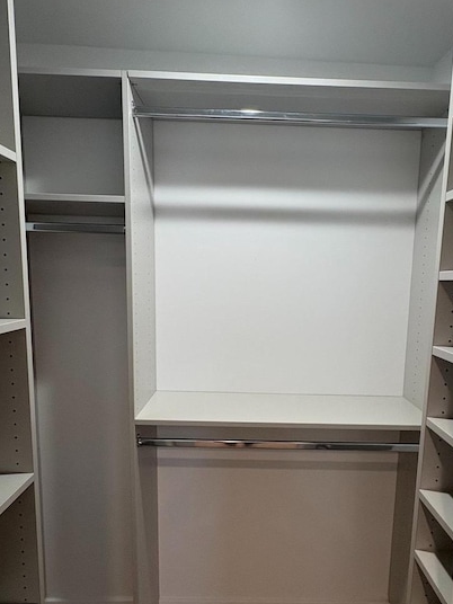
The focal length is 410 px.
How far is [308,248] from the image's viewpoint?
1.77 meters

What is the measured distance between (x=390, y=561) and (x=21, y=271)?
1.96 m

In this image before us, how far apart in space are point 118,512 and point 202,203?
1425 mm

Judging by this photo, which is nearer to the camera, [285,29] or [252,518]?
[285,29]

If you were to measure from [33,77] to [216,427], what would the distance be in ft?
4.73

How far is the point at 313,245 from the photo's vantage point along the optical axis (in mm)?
1764

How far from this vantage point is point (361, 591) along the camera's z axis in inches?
72.0

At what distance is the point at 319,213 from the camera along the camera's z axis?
1.76 m

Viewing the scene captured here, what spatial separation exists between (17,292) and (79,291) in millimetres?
729

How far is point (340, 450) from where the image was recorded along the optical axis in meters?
1.63

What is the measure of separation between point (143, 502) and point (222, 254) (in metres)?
1.06

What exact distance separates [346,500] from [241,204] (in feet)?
4.64

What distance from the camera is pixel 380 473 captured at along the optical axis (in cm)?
179

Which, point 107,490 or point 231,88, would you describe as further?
point 107,490

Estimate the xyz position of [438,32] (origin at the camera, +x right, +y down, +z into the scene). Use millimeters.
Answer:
(735, -924, 1434)

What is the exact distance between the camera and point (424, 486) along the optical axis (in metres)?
1.18

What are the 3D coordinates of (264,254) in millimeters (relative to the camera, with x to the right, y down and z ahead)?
(166, -200, 1776)

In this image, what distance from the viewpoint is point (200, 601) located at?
1863 millimetres

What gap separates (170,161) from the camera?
5.78 feet

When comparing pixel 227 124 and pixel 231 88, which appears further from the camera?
pixel 227 124

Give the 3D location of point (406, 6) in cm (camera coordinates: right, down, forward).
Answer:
(58, -94, 134)
